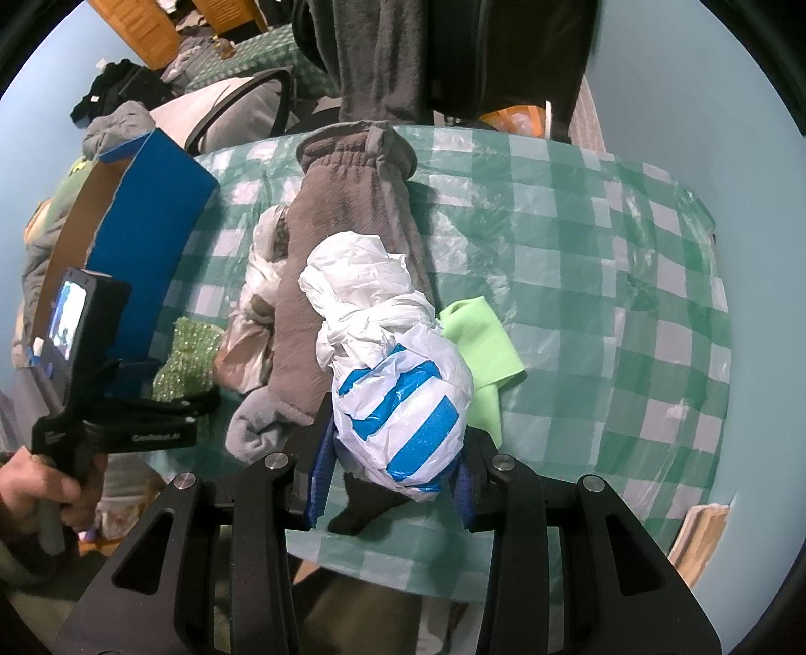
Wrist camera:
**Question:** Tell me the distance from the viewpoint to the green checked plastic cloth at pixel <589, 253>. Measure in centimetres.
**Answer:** Around 19.2 centimetres.

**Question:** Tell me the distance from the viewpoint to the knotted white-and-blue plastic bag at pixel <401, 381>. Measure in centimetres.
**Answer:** Around 8.6 centimetres.

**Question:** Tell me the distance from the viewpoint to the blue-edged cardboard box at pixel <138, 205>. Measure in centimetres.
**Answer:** Around 20.6 centimetres.

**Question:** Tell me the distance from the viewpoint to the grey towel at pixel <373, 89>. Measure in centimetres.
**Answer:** Around 45.4 centimetres.

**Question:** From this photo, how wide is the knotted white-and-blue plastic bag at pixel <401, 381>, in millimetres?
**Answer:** Around 40 millimetres across.

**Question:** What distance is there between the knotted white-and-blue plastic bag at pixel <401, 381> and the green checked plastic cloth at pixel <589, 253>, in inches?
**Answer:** I'd say 7.6 inches.

